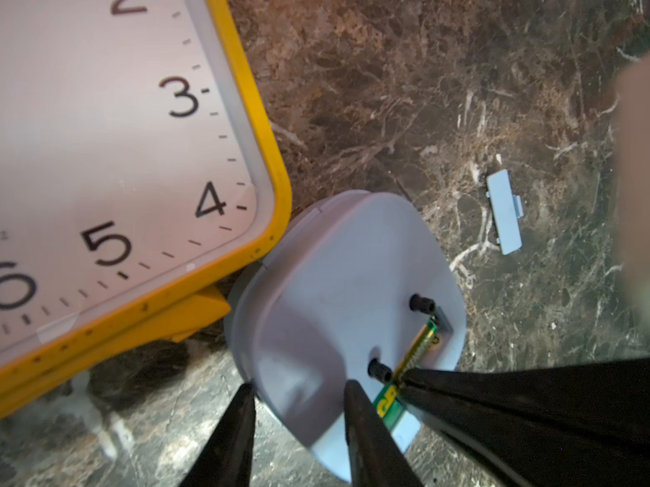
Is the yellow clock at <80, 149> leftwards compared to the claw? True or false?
True.
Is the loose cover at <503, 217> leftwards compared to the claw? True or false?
False.
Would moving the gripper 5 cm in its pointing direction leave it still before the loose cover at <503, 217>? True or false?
True.
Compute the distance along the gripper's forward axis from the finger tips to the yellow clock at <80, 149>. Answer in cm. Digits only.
1.1
